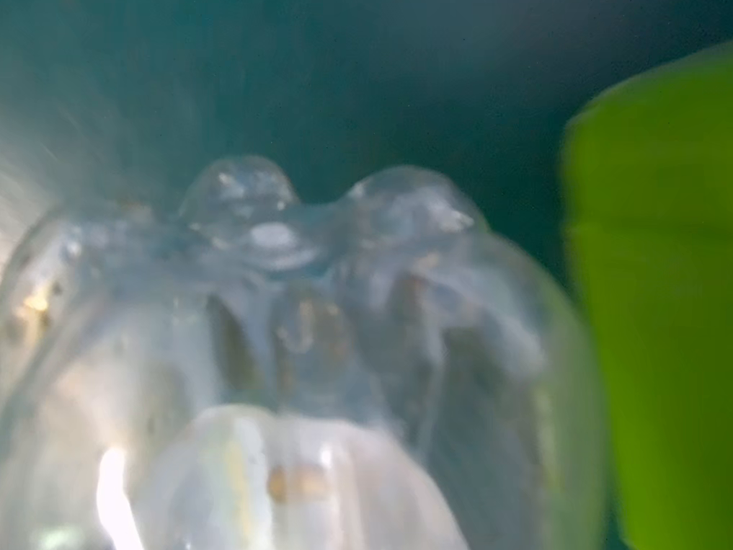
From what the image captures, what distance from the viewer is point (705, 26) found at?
0.228 meters

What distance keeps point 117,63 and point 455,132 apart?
132mm

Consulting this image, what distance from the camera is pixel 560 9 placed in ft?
0.676

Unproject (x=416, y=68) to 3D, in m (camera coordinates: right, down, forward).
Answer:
(0.018, -0.076, 0.192)

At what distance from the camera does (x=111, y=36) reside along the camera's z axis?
15.5 centimetres

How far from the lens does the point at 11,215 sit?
0.507 feet

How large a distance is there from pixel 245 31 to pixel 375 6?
0.050 meters

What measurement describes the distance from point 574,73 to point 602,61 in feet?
0.041

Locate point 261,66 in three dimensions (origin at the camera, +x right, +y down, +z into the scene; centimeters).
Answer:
(-4.0, -7.3, 17.3)

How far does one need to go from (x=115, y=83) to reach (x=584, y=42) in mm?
185

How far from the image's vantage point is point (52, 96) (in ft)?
0.498

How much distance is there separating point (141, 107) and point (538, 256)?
0.557 ft

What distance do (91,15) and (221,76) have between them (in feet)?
0.163

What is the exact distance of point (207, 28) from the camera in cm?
16.5

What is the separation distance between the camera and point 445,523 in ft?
0.588

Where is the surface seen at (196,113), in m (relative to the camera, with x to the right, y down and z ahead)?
(-0.064, -0.057, 0.169)

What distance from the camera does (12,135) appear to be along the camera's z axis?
0.150m

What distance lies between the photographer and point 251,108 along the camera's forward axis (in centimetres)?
17.5
